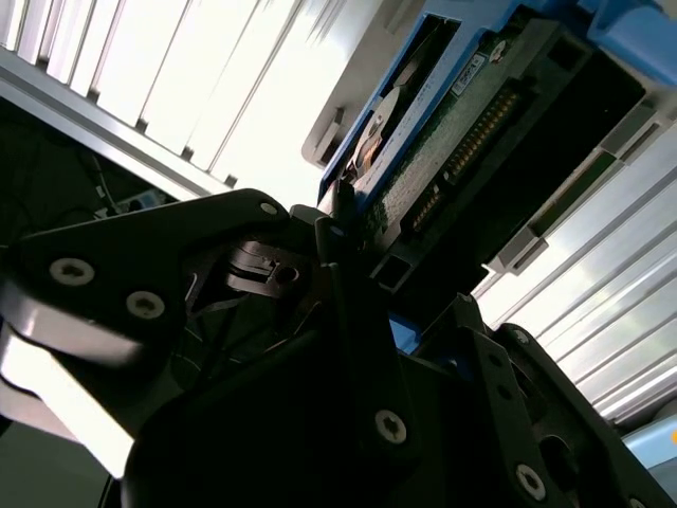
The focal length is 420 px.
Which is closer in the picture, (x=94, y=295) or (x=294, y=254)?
(x=94, y=295)

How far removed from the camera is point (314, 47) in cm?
29.2

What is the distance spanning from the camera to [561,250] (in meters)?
0.359

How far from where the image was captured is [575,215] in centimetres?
34.3

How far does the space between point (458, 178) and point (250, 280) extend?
61 millimetres

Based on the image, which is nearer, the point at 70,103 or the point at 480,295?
the point at 70,103

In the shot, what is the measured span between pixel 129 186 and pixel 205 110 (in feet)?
3.553

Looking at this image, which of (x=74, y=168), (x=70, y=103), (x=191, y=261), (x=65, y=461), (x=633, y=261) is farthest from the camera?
(x=65, y=461)

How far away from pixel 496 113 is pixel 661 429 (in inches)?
18.82

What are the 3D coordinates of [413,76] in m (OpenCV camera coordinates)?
(0.030, -0.069, 0.164)

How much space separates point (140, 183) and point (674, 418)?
1.308 meters

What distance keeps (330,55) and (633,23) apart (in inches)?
9.36

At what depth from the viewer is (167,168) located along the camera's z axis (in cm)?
34.6

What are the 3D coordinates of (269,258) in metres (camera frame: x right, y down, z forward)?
(-0.018, 0.002, 0.109)

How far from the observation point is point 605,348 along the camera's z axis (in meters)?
0.411

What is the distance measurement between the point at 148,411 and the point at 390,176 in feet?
0.334

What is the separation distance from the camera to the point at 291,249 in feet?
0.368

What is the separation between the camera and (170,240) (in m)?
0.084

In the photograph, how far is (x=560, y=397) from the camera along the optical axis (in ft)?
0.352

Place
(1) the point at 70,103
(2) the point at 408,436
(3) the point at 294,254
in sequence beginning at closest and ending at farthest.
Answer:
(2) the point at 408,436 → (3) the point at 294,254 → (1) the point at 70,103

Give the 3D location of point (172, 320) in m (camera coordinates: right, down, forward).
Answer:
(-0.027, 0.011, 0.069)

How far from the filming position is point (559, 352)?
41.7 cm

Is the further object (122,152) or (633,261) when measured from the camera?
(633,261)
